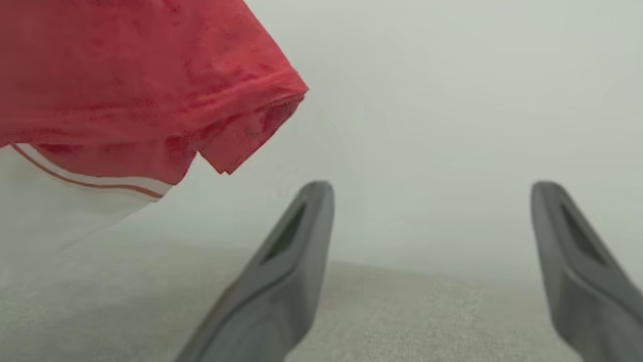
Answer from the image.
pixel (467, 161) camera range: 52 cm
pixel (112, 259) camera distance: 48 cm
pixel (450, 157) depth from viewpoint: 53 cm
